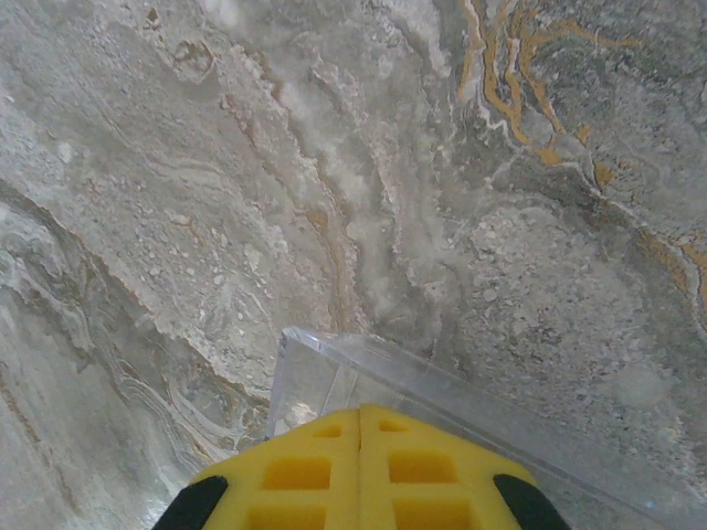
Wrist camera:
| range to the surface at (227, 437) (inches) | 7.5 |
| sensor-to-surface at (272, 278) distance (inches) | 6.7 |
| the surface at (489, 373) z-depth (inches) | 5.4 |
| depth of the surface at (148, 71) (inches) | 7.3 |
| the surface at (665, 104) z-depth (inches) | 4.4 |
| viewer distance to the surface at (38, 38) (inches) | 8.5 |
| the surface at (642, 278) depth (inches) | 4.6 |
